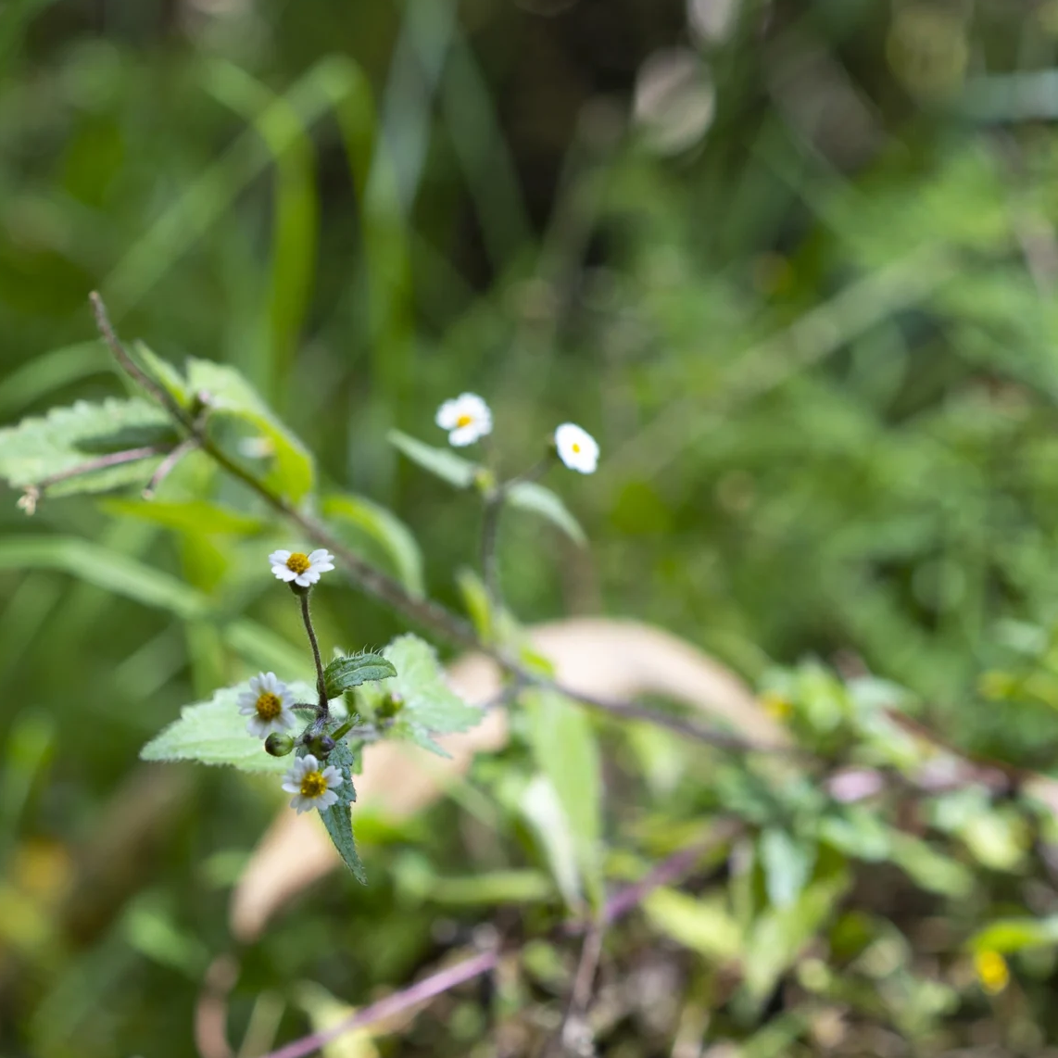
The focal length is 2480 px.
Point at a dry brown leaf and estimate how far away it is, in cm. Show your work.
Pixel: (480, 678)
Endpoints: (243, 873), (694, 646)
Size in the image = √((694 − 243)² + (873 − 646)²) = 505 px
Physical size ≈ 10.4 cm
Distance from the camera = focal length × physical size ÷ size in the image = 2480 × 10.4 ÷ 505 = 51.1 cm
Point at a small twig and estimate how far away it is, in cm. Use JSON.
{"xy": [317, 1046], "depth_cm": 43.3}
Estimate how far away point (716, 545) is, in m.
0.63
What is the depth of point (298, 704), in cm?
38.8
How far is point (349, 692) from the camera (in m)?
0.40
